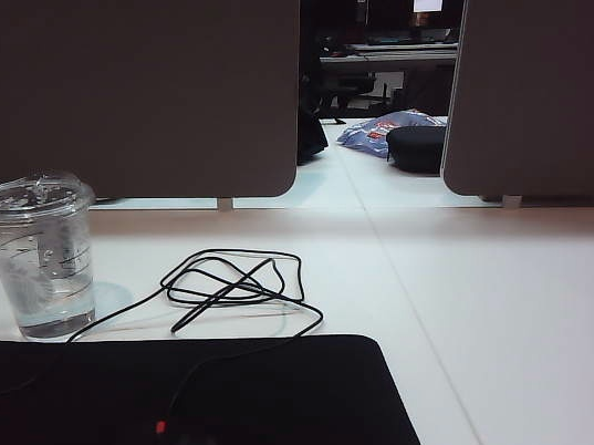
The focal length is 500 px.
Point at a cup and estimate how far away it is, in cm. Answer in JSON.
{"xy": [32, 218], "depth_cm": 37.4}
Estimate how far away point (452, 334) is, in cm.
43.5
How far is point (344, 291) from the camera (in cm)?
50.7
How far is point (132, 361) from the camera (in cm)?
39.7
